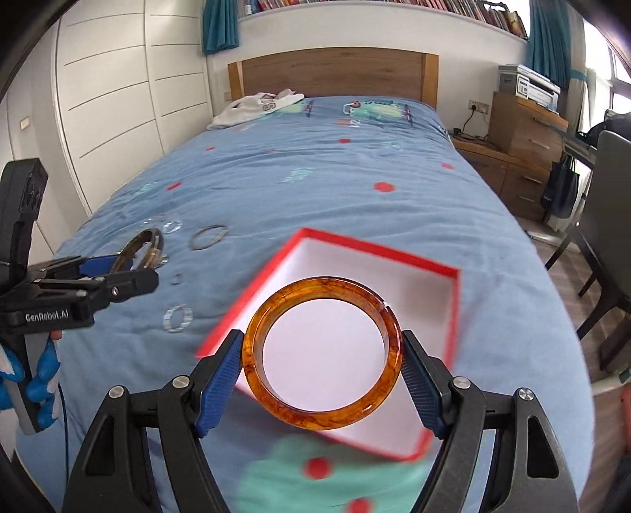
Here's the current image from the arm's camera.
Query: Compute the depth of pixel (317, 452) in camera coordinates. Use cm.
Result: 15.6 centimeters
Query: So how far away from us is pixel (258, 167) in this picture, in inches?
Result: 23.1 inches
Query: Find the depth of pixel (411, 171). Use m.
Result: 0.557 meters
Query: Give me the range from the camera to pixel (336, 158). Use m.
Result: 0.620 meters
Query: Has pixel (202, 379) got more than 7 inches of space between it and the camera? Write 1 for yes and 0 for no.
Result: 0
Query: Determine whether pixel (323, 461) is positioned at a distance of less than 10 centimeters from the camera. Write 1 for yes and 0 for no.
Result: 0
